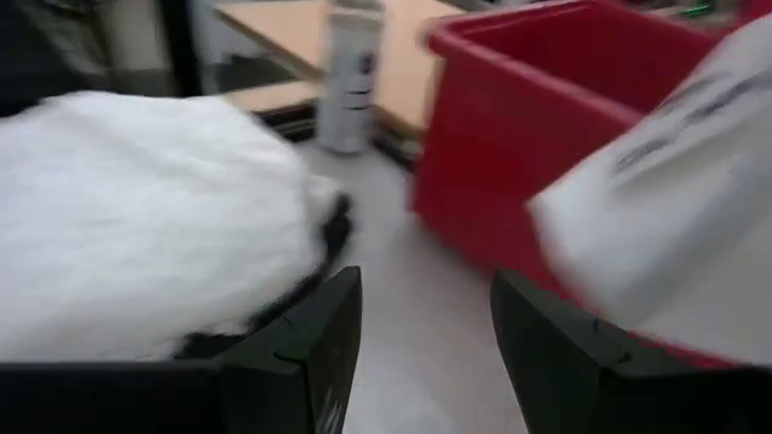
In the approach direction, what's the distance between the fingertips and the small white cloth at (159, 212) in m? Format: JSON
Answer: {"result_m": 0.144}
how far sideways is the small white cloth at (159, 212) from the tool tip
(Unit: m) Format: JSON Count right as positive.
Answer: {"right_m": -0.163}
